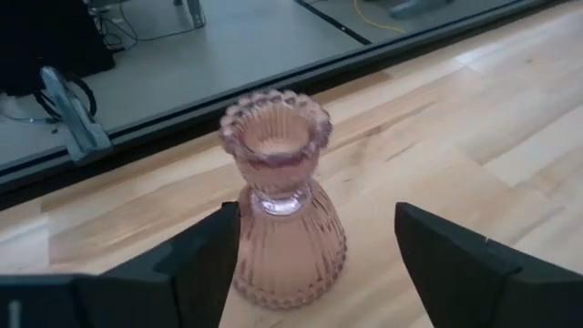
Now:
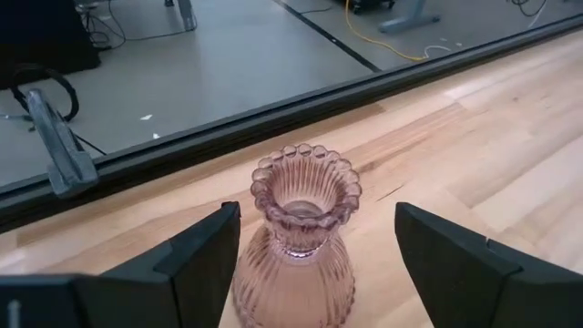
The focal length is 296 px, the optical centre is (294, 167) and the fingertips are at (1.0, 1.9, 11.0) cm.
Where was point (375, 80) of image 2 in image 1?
[381, 48]
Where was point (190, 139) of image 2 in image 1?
[198, 110]
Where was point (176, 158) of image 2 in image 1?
[185, 129]
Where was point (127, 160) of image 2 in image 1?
[139, 130]
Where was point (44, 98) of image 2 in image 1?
[58, 75]
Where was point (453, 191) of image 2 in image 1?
[463, 150]
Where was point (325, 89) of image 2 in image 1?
[330, 58]
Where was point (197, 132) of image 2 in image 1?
[204, 103]
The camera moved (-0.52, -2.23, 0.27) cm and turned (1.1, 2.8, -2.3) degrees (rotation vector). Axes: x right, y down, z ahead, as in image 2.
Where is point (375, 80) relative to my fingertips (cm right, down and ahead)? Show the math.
Same point in image 1: (381, 48)
Lens distortion: small
With the camera's turn undone = (381, 48) rotated by (-1.1, -2.8, 2.3) degrees = (369, 59)
Parallax in y = 59 − 80 = -21 px
Pixels from centre = 59 − 167 = -108 px
Depth = (focal length × move down − pixels from centre × move ahead) / parallax = (296 × (-2.23) − (-108) × 0.27) / (-21) = (-660.08 − (-29.16)) / (-21) = -630.92 / (-21) = 30.0 cm
Right of the camera = (x − centre x) × depth / focal length = (375 − 294) × 30.0 / 296 = 8.2 cm
Down from the camera = (y − centre y) × depth / focal length = (80 − 167) × 30.0 / 296 = -8.8 cm
Offset = (right, down, depth) − fingertips = (8.2, -8.8, 30.0) − (1.0, 1.9, 11.0) = (7.2, -10.7, 19.0) cm
Would closing now pinch that exact spot? no
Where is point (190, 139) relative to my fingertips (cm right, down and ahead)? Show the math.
Same point in image 1: (198, 110)
Lens distortion: small
With the camera's turn undone = (198, 110) rotated by (-1.1, -2.8, 2.3) degrees = (184, 111)
Parallax in y = 111 − 139 = -28 px
Pixels from centre = 111 − 167 = -56 px
Depth = (focal length × move down − pixels from centre × move ahead) / parallax = (296 × (-2.23) − (-56) × 0.27) / (-28) = (-660.08 − (-15.12)) / (-28) = -644.96 / (-28) = 23.0 cm
Right of the camera = (x − centre x) × depth / focal length = (190 − 294) × 23.0 / 296 = -8.1 cm
Down from the camera = (y − centre y) × depth / focal length = (139 − 167) × 23.0 / 296 = -2.2 cm
Offset = (right, down, depth) − fingertips = (-8.1, -2.2, 23.0) − (1.0, 1.9, 11.0) = (-9.1, -4.1, 12.0) cm
Would closing now pinch that exact spot? no
